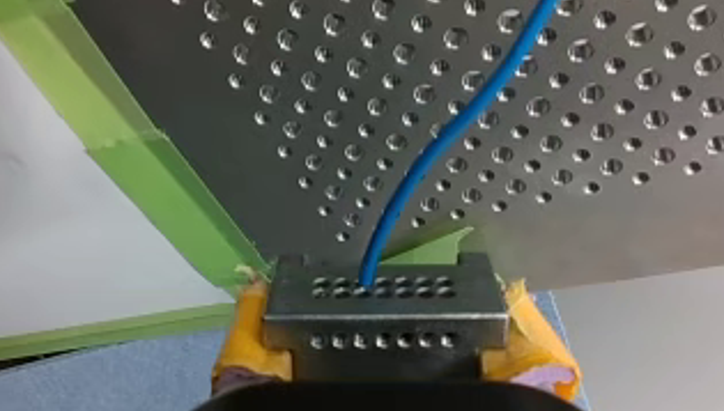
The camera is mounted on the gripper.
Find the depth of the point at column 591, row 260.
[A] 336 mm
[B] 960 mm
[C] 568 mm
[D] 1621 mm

[A] 336 mm

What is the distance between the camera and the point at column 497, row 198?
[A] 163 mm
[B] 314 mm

[B] 314 mm

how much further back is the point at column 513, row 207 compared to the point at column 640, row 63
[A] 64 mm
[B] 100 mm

[A] 64 mm

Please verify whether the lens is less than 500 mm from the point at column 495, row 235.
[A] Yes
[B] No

[A] Yes

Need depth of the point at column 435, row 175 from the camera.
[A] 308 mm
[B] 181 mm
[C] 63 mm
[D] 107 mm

[A] 308 mm

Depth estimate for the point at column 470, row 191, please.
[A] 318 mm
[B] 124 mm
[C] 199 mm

[A] 318 mm

